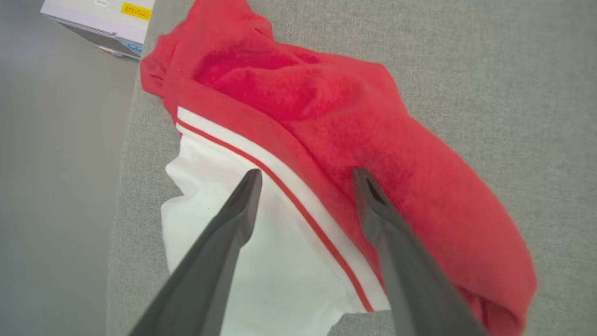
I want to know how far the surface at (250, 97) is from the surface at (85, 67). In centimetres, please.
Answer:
Around 70.5 centimetres.
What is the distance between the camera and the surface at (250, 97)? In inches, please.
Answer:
Depth: 4.6 inches.
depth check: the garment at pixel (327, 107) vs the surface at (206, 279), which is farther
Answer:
The garment at pixel (327, 107), I'd say.
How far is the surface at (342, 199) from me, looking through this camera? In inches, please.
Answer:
I'd say 4.2 inches.
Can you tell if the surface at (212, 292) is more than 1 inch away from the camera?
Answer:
yes
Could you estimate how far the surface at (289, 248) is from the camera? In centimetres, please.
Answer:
11.5 centimetres or so.
